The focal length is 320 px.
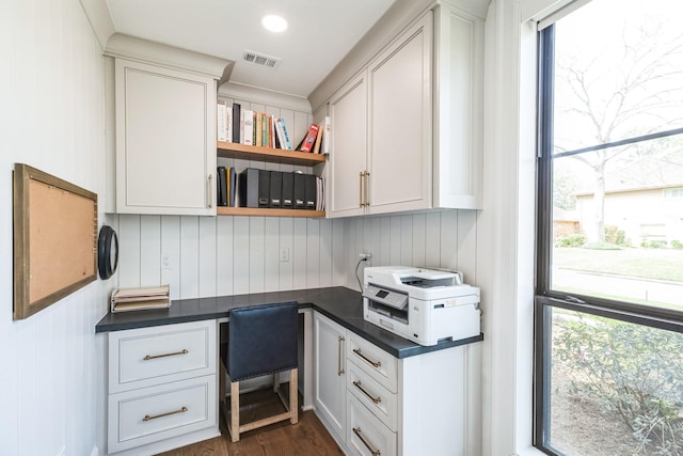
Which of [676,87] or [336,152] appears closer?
[676,87]

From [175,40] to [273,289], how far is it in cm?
188

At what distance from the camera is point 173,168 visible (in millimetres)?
2078

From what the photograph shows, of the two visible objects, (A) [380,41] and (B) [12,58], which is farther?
(A) [380,41]

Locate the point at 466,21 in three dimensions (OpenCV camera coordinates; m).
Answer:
(0.63, -1.03, 1.60)

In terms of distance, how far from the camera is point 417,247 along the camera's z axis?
208cm

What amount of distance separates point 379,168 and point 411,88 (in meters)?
0.47

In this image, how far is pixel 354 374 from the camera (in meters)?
1.78

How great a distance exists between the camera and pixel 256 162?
8.68 feet

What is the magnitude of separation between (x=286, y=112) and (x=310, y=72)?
51cm

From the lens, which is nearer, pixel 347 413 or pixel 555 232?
pixel 555 232

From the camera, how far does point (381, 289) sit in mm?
1721

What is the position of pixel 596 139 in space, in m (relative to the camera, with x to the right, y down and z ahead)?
(1.07, -0.37, 1.33)

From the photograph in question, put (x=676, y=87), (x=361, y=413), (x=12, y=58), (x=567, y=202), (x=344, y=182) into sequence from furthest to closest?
(x=344, y=182) → (x=361, y=413) → (x=567, y=202) → (x=676, y=87) → (x=12, y=58)

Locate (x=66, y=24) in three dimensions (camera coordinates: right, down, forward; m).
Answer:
(-1.11, -0.82, 1.28)

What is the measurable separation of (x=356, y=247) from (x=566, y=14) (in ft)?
6.39

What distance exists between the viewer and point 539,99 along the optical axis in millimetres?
1501

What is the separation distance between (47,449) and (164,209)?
1.30 meters

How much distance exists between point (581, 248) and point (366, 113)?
136 cm

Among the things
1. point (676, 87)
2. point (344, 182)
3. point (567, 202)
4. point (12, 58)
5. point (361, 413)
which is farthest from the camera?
point (344, 182)

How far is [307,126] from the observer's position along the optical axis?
2824mm

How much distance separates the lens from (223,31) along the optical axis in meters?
1.84

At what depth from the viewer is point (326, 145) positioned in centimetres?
253
